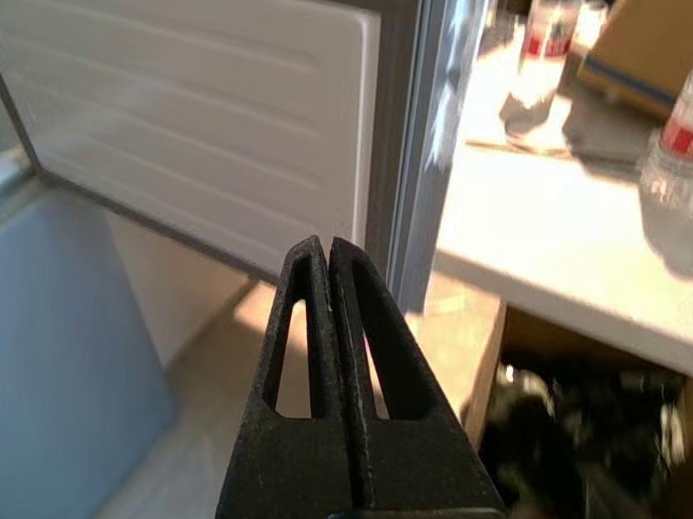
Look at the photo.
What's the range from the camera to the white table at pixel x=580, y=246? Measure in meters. 0.62 m
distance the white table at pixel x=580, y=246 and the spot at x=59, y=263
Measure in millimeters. 787 mm
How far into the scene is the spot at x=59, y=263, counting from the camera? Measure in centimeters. 87 cm
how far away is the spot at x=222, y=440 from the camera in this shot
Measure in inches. 55 in
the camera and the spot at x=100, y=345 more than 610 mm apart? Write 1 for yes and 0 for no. 1
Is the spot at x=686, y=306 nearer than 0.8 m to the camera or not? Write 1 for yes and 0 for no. 1
